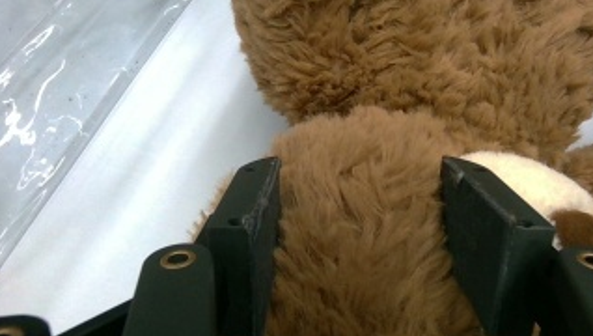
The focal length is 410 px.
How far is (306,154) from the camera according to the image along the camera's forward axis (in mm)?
109

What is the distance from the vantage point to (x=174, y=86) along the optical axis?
268mm

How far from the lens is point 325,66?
0.507 feet

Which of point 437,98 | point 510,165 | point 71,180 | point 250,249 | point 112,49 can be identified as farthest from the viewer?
point 112,49

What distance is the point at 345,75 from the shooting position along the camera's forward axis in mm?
154

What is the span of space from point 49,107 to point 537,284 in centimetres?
29.5

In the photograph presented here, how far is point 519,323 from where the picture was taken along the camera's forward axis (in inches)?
2.78

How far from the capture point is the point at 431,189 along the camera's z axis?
0.324ft

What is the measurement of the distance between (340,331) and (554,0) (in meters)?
0.135

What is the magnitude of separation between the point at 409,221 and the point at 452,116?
5.5cm

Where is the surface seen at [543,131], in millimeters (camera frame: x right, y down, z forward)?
(89, -13, 138)

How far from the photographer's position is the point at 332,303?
8.9cm

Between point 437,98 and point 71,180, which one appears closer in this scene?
point 437,98

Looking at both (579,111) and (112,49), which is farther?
(112,49)

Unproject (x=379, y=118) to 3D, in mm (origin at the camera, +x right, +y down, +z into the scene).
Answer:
(26, -15, 122)

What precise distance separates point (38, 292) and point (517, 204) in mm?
227

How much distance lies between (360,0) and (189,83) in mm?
151

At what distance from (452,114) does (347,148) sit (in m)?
0.047

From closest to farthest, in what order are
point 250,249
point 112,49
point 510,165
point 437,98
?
1. point 250,249
2. point 510,165
3. point 437,98
4. point 112,49

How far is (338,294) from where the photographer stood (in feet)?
0.291

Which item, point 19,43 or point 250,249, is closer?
point 250,249

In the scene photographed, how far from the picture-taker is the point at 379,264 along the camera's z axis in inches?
3.52

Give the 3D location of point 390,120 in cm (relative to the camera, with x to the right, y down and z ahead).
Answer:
(2.9, -1.4, 12.1)
